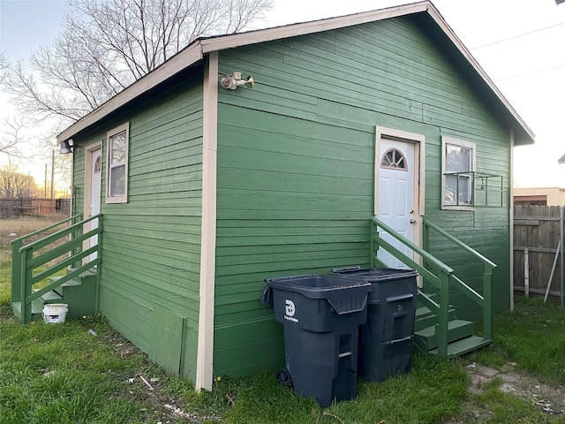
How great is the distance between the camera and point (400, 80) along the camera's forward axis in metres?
5.61

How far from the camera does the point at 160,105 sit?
4805 mm

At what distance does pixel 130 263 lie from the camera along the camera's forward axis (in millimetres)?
5457

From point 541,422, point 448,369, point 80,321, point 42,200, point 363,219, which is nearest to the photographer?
point 541,422

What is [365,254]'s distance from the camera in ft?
16.5

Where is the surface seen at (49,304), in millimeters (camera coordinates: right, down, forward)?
(-3184, 1263, 5820)

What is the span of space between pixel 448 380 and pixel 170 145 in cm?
358

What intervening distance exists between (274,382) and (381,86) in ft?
12.2

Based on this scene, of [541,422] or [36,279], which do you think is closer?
[541,422]

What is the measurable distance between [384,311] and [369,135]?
222 centimetres

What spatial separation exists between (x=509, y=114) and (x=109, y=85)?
15.7 m

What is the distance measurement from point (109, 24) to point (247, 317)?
1740 centimetres

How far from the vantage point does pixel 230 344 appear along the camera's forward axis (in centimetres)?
384

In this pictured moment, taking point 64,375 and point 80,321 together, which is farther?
point 80,321

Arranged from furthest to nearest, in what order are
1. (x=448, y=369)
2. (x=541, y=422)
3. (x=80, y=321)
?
(x=80, y=321)
(x=448, y=369)
(x=541, y=422)

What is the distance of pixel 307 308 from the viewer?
11.3 feet

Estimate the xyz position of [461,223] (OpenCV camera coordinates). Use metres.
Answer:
(2.72, 0.18, 6.47)

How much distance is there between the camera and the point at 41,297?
20.2 ft

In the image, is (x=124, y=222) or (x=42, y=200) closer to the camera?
(x=124, y=222)

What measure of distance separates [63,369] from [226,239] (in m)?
1.97

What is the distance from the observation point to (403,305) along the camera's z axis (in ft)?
13.2

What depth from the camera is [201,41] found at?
352cm

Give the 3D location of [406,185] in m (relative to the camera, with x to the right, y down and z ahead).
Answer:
(1.68, -0.35, 5.76)
